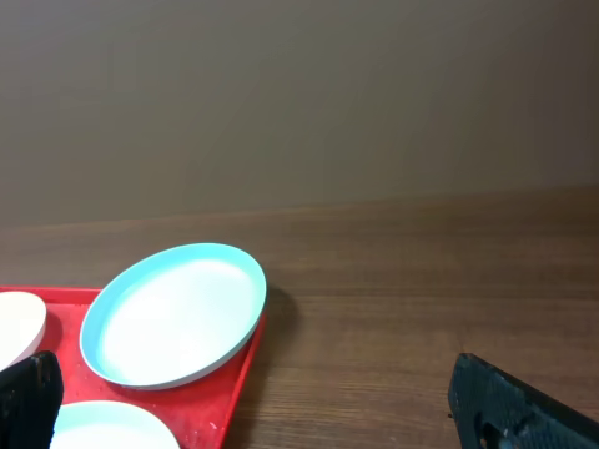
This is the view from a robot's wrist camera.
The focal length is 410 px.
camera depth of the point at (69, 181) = 25.3 inches.
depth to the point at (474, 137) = 22.4 inches.
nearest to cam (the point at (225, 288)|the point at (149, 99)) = The point at (225, 288).
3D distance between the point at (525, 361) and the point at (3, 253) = 27.7 inches.
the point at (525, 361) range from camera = 12.7 inches.
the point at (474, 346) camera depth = 13.4 inches.
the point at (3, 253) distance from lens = 23.5 inches.
